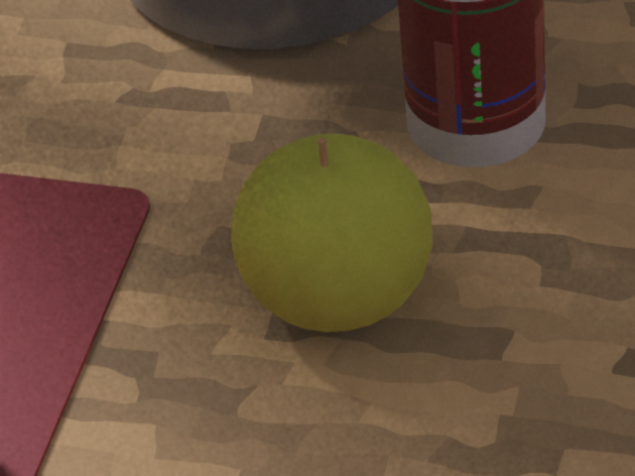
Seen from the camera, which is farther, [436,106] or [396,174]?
[436,106]

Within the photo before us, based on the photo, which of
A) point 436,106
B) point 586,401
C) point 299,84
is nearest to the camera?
point 586,401

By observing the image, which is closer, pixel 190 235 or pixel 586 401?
pixel 586 401

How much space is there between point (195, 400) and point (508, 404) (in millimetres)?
98

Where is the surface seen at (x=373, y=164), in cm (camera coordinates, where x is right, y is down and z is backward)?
(1.7, -2.3, -72.4)

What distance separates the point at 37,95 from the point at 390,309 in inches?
7.29

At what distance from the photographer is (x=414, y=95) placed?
0.80 m

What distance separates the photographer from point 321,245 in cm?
71.1

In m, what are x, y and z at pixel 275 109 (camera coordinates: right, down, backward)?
(-0.015, -0.046, -0.832)

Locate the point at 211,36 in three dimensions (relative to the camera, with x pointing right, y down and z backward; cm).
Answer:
(-3.8, -7.4, -85.1)

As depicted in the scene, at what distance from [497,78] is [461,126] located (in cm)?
2.3

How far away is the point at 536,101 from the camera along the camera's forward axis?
0.80m

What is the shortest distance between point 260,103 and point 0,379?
0.15m

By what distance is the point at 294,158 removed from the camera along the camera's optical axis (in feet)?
2.39

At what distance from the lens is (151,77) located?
2.787 feet

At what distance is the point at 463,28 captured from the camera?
0.76 m

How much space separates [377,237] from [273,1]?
0.496 feet

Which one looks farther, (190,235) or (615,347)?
(190,235)

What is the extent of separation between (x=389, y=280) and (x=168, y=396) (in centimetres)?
8.1

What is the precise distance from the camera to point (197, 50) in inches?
33.80

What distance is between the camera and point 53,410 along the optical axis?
0.73 meters

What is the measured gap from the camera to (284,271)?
0.72 m

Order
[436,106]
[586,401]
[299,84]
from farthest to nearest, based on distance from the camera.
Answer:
1. [299,84]
2. [436,106]
3. [586,401]
